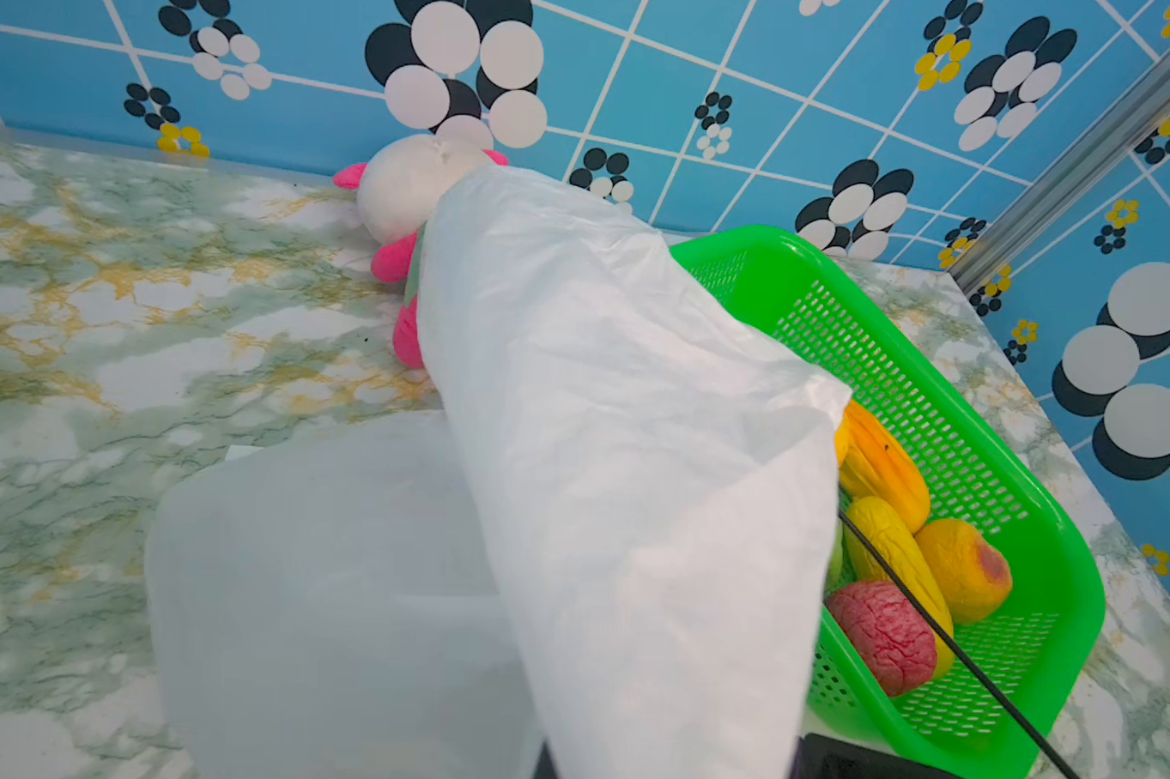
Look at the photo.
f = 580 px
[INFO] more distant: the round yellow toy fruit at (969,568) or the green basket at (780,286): the green basket
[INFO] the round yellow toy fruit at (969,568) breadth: 5.1 centimetres
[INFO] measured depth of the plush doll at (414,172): 44.5 centimetres
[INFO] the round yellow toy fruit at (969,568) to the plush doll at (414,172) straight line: 50.2 centimetres
